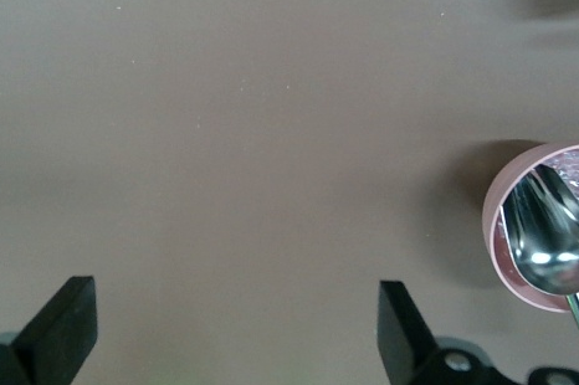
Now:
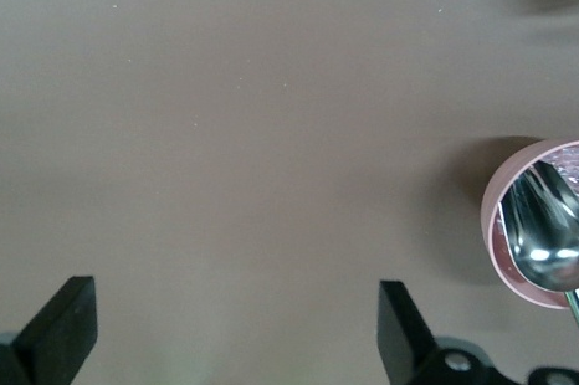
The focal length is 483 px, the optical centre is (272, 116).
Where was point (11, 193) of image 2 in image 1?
[14, 193]
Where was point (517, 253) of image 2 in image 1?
[518, 257]
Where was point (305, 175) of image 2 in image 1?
[307, 177]
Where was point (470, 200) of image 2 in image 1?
[471, 203]
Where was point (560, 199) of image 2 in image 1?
[562, 202]
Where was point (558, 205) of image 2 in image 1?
[559, 208]
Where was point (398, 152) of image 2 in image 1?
[400, 154]
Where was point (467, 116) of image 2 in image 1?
[469, 119]
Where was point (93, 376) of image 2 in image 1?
[94, 377]
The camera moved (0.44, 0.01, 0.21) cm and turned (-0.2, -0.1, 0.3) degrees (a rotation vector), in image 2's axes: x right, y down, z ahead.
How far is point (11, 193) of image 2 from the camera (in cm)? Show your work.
In image 1: (14, 193)
Lens distortion: small
Without the rotation = (14, 193) rotated by (0.2, 0.1, -0.3) degrees = (16, 193)
Disparity in x = 16 − 11 = 5 px, too small to triangulate
Estimated depth ≈ 59.9 cm
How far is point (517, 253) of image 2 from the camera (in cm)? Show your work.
In image 1: (518, 257)
Lens distortion: small
Without the rotation = (518, 257) rotated by (0.2, 0.1, -0.3) degrees = (520, 254)
Disparity in x = 520 − 517 = 3 px, too small to triangulate
Estimated depth ≈ 53.7 cm
